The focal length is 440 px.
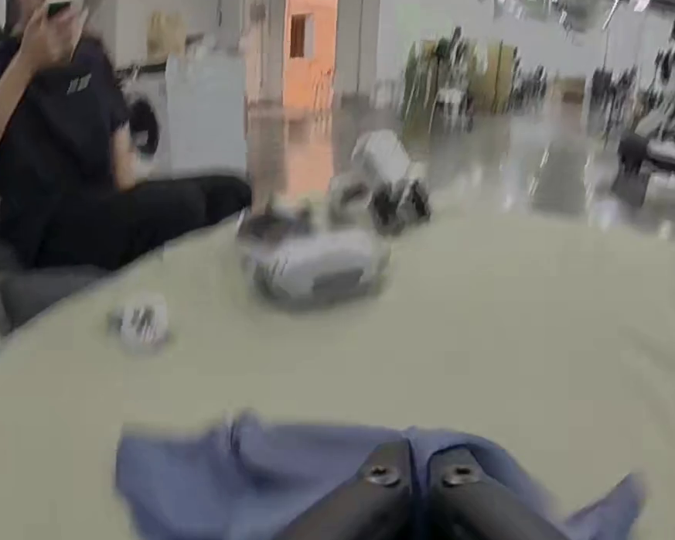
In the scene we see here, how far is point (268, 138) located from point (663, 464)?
494.3cm

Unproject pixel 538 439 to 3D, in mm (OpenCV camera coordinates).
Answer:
(191, 170, 379)

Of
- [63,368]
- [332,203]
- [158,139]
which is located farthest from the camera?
[158,139]

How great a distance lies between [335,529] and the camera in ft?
0.234

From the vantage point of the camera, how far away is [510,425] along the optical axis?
1.315 ft

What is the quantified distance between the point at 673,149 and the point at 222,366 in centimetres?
411.4

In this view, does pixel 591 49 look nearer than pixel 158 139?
No

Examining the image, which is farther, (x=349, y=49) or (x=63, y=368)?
(x=349, y=49)

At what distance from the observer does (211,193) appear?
3.254 feet

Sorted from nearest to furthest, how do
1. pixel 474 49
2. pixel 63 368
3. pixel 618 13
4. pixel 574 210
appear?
pixel 63 368 → pixel 574 210 → pixel 618 13 → pixel 474 49

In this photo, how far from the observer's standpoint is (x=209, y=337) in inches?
22.07

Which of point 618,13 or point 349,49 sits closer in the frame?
point 618,13

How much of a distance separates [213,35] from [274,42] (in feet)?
3.540

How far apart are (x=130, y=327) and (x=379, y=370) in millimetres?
322

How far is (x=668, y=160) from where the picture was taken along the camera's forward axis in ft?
9.696

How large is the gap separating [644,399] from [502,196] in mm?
2697

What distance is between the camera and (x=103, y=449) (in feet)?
1.264

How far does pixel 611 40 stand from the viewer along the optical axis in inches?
199.00

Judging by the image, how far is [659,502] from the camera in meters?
0.283

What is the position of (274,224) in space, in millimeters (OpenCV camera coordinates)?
(-98, -68, 669)

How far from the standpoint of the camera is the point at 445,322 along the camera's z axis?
1.892 ft

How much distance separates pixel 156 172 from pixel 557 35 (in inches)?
240.20

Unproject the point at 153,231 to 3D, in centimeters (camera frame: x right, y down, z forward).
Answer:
(-38.4, -7.5, 86.8)
